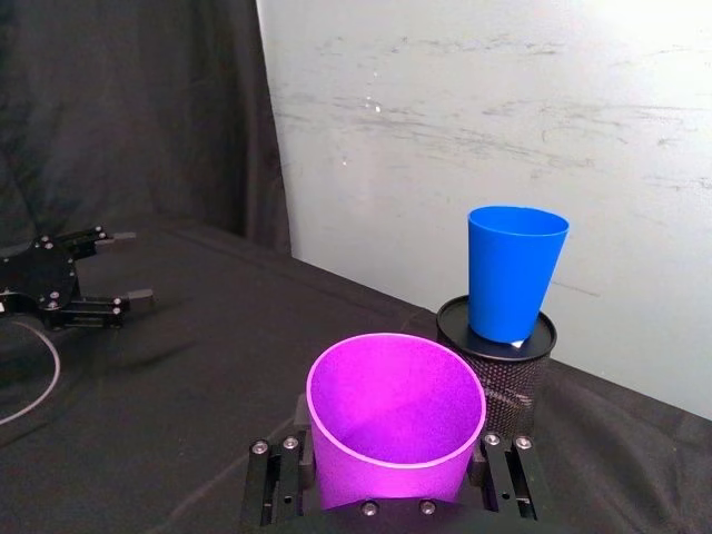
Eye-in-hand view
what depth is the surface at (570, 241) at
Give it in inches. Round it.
26

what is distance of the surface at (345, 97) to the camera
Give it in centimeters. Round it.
85

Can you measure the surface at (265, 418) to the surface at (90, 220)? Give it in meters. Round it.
0.60

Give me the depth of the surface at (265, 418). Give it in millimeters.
364

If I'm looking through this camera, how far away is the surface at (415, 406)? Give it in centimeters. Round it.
16

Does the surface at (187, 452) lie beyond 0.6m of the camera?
No

